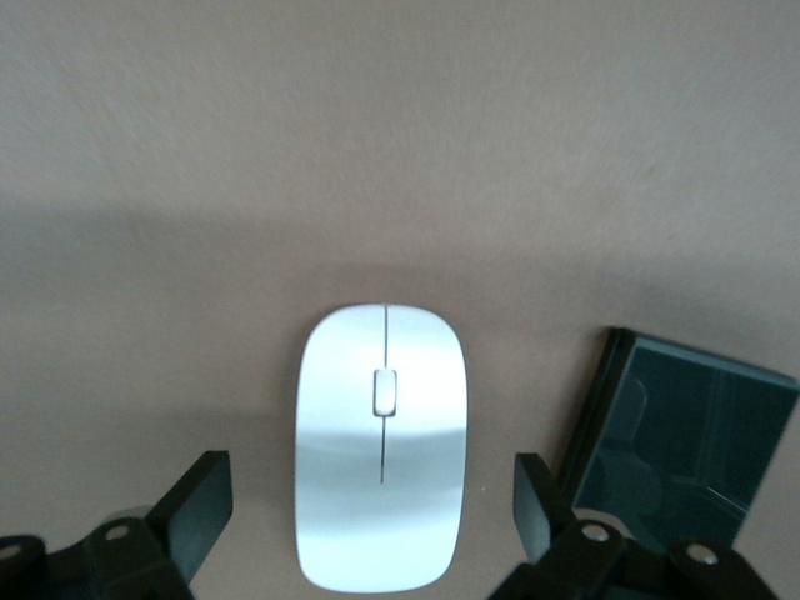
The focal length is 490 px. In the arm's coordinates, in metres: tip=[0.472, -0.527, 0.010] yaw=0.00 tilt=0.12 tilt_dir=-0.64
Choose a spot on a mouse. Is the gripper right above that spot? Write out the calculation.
Mouse: at (381, 443)
Spot straight below the gripper: (373, 488)
Offset right in the picture: about 0.003 m
Offset up in the picture: about 0.020 m
Picture right, in the arm's axes = (cos(yaw), sin(yaw)) = (cos(0.00), sin(0.00)) = (1.000, 0.000)
Picture up, in the arm's axes = (-sin(yaw), cos(yaw)) = (0.000, 1.000)
Move = offset right * picture right + offset up * picture up = 0.003 * (1.000, 0.000) + 0.020 * (0.000, 1.000) = (0.003, 0.020) m
Goal = tip + move = (0.472, -0.527) + (0.003, 0.020) = (0.475, -0.507) m
Distance to move = sqrt(0.003^2 + 0.020^2) = 0.02022 m
Lined up (within 0.02 m)? 0.02022 >= 0.02, so no
